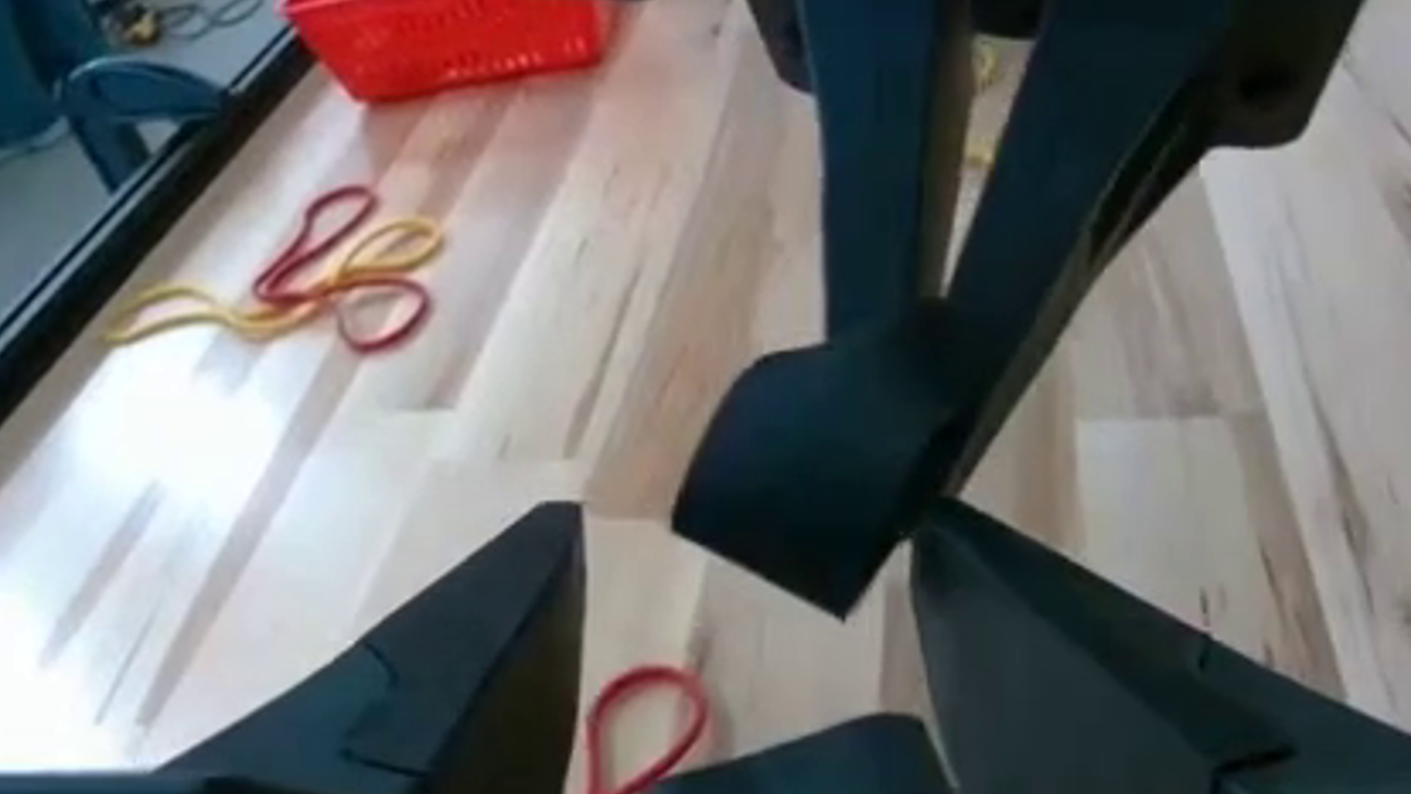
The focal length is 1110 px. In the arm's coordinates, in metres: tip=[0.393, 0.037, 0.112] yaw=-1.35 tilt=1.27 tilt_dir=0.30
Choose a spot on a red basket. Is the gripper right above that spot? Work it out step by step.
Red basket: pixel (417, 25)
Where the gripper would land: (763, 556)
Gap right in the image ≈ -0.140 m
Gap up in the image ≈ 0.402 m
Image right, in the arm's axes = (cos(yaw), sin(yaw)) = (cos(-1.35), sin(-1.35)) = (0.219, -0.976)
Image up, in the arm's axes = (-sin(yaw), cos(yaw)) = (0.976, 0.219)
Move = gap right * image right + gap up * image up = -0.140 * (0.219, -0.976) + 0.402 * (0.976, 0.219) = (0.362, 0.225) m
Target = tip + move = (0.393, 0.037) + (0.362, 0.225) = (0.755, 0.262) m
Distance to move = sqrt(0.362^2 + 0.225^2) = 0.426 m
Lined up (within 0.02 m)? 0.426 >= 0.02, so no
